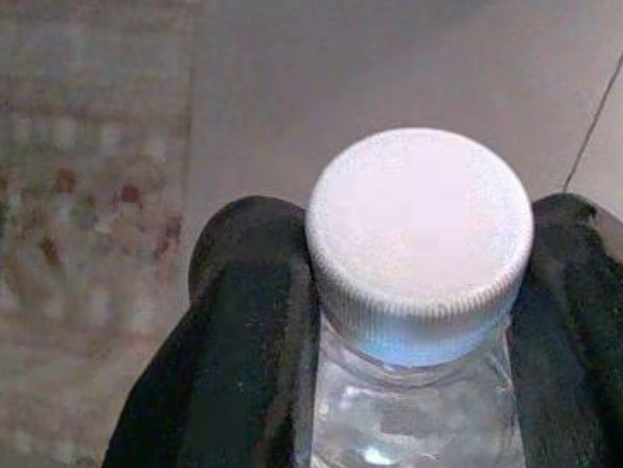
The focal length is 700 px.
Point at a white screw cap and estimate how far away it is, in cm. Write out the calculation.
Location: (419, 217)
Edges: (419, 129), (419, 365)
Size in pixels = 365 − 129 = 236 px
Real size ≈ 3.0 cm
Depth = focal length × real size ÷ size in pixels = 700 × 3.0 ÷ 236 = 8.9 cm
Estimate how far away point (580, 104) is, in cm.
65.5
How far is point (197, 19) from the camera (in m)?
0.723
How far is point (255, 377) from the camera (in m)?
0.062
